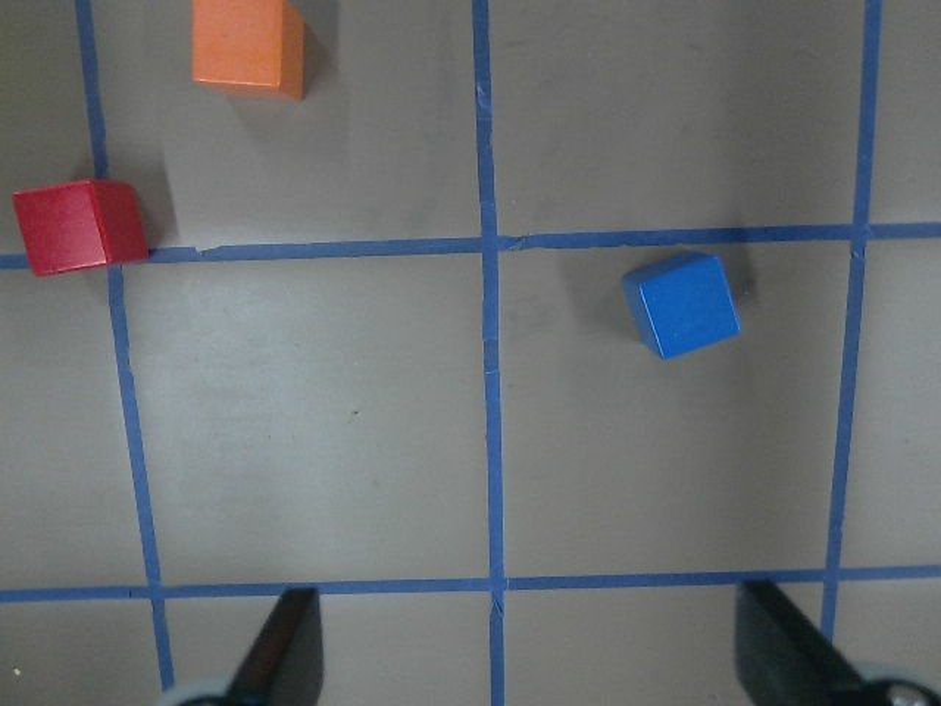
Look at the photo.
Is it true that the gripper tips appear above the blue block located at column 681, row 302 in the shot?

no

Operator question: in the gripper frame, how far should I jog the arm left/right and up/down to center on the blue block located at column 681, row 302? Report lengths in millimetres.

right by 108mm and up by 61mm

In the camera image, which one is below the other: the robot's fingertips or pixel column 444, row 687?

pixel column 444, row 687

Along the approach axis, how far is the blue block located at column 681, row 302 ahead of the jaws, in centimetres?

24.5cm

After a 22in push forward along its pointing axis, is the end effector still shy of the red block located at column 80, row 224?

no

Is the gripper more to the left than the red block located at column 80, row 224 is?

no

